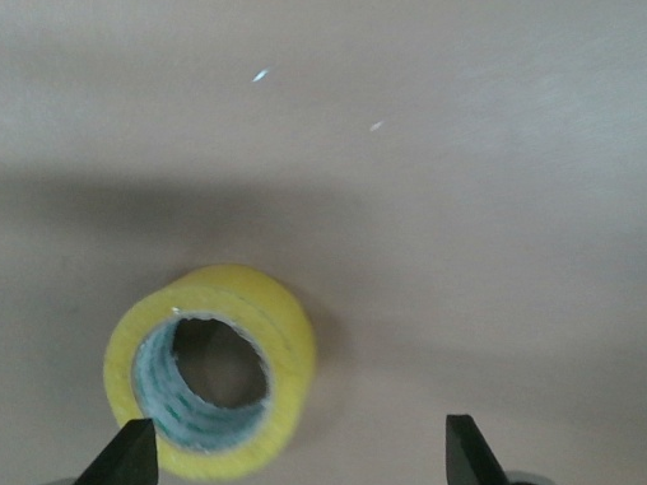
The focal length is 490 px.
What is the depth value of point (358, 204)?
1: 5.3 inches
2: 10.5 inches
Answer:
2
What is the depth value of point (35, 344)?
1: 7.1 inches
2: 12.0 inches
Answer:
2
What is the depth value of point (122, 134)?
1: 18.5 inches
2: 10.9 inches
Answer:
2
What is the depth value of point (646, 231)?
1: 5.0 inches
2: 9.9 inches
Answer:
2
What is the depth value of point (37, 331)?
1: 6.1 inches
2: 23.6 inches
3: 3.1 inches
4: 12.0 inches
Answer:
4
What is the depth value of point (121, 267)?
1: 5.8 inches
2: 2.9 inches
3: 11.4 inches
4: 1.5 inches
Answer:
3
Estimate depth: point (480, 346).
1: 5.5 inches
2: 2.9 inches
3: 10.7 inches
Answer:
3
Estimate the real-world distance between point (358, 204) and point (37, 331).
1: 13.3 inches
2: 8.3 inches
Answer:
2
